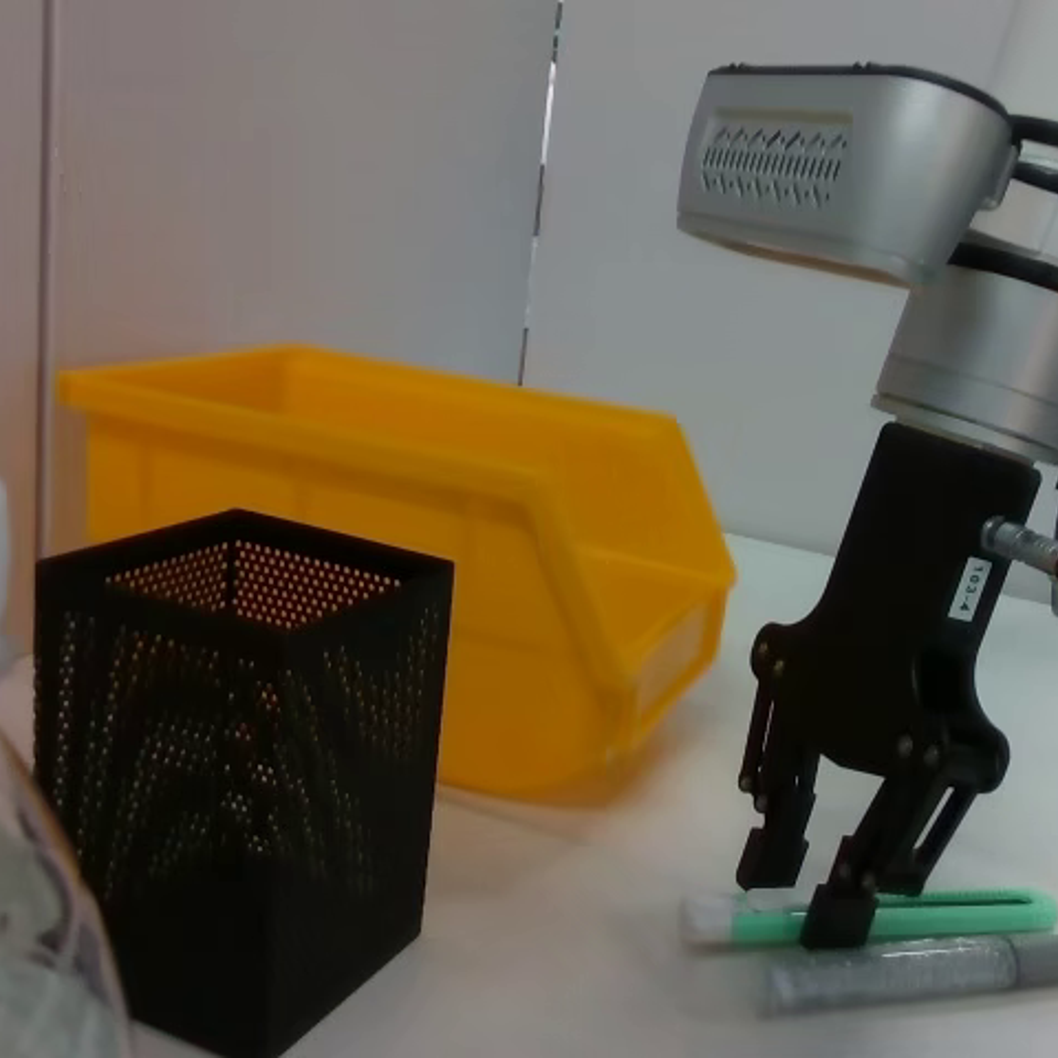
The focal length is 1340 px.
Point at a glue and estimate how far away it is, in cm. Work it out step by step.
Pixel: (942, 970)
Opposite edges: (931, 937), (937, 998)
Size in the image = √((937 − 931)² + (998 − 937)²) = 61 px
Real size ≈ 1.7 cm
Distance from the camera = focal length × real size ÷ size in the image = 1340 × 1.7 ÷ 61 = 37.3 cm
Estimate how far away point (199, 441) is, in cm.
45.6
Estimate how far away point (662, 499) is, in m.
0.55
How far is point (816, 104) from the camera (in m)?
0.30
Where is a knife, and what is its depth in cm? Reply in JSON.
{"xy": [942, 904], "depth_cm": 42.4}
